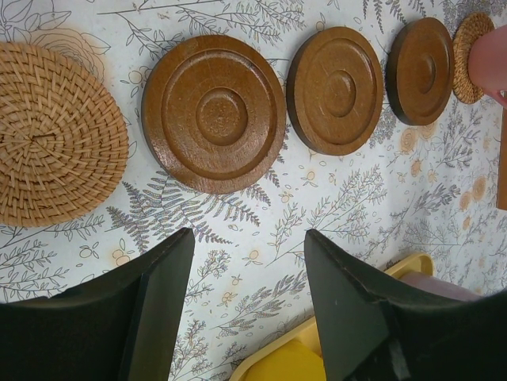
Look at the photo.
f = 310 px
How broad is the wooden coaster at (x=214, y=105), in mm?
107mm

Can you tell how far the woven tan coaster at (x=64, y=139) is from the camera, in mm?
175mm

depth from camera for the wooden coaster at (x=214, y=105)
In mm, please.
219mm

